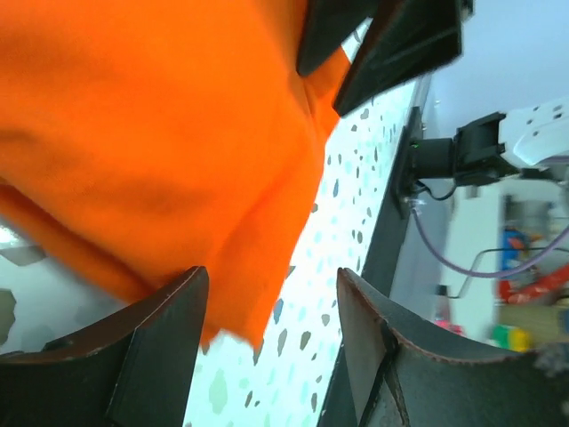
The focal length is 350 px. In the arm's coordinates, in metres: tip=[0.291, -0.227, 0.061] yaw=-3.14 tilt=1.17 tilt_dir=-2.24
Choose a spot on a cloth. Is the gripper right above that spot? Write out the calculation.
Cloth: pixel (161, 133)
Spot straight below the gripper: (210, 264)
Offset right in the picture: about -0.031 m
Offset up in the picture: about 0.057 m
Picture right, in the arm's axes = (cos(yaw), sin(yaw)) = (cos(-3.14), sin(-3.14)) = (-1.000, -0.002)
Picture up, in the arm's axes = (-sin(yaw), cos(yaw)) = (0.002, -1.000)
Move = offset right * picture right + offset up * picture up = -0.031 * (-1.000, -0.002) + 0.057 * (0.002, -1.000) = (0.031, -0.057) m
Target = tip + move = (0.291, -0.227) + (0.031, -0.057) = (0.322, -0.284) m
Length of the move = sqrt(0.031^2 + (-0.057)^2) = 0.065 m
Lined up (within 0.02 m)? 0.065 >= 0.02, so no
